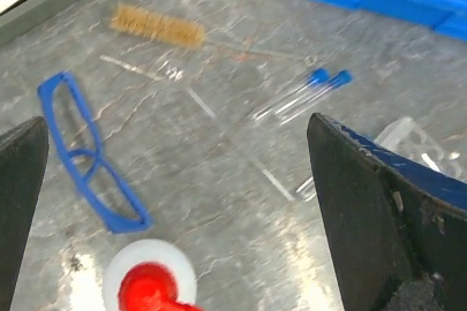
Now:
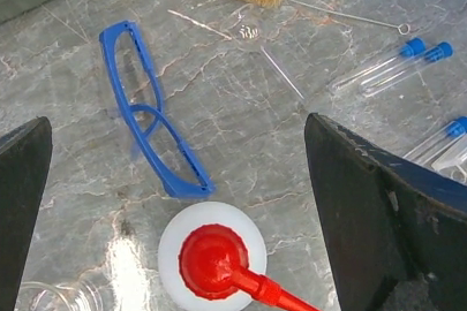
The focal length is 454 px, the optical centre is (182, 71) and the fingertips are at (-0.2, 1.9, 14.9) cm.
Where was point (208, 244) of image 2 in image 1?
[141, 281]
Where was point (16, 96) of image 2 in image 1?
out of view
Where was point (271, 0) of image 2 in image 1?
[194, 42]
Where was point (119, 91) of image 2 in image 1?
[57, 139]
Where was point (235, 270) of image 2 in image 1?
[165, 302]
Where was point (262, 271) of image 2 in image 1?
[190, 298]
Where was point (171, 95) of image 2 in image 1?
[108, 136]
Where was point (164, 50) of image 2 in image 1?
[99, 94]
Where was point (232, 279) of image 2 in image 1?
[163, 310]
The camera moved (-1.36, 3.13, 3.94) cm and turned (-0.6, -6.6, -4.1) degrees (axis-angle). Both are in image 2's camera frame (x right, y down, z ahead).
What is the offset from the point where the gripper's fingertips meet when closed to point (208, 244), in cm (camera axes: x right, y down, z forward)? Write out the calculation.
Same point in image 1: (141, 281)
Lens distortion: small
With the camera's turn undone = (141, 281) rotated by (0.6, 6.6, 4.1) degrees = (179, 273)
Disparity in x = 179 - 208 = -29 px
Pixels from centre = 179 - 182 = -3 px
Depth = (focal length * move right - pixels from centre * move ahead) / disparity = (454 * (-1.36) - (-3) * 3.94) / (-29) = (-617.44 - (-11.82)) / (-29) = -605.62 / (-29) = 20.9 cm
Right of the camera = (x - centre x) * depth / focal length = (208 - 182) * 20.9 / 454 = 1.2 cm
Down from the camera = (y - centre y) * depth / focal length = (244 - 71) * 20.9 / 454 = 8.0 cm
Offset = (right, down, depth) - fingertips = (1.2, 8.0, 20.9) - (-0.2, 1.9, 14.9) = (1.4, 6.1, 6.0) cm
If I closed now, would that point be between the fingertips? no
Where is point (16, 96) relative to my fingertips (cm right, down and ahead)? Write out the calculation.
Same point in image 1: out of view, so can't triangulate
Depth by eye ≈ 37.8 cm
Right of the camera = (x - centre x) * depth / focal length = (16 - 182) * 37.8 / 454 = -13.8 cm
Down from the camera = (y - centre y) * depth / focal length = (96 - 71) * 37.8 / 454 = 2.1 cm
Offset = (right, down, depth) - fingertips = (-13.8, 2.1, 37.8) - (-0.2, 1.9, 14.9) = (-13.6, 0.2, 22.9) cm
If I closed now, would that point be between the fingertips? no
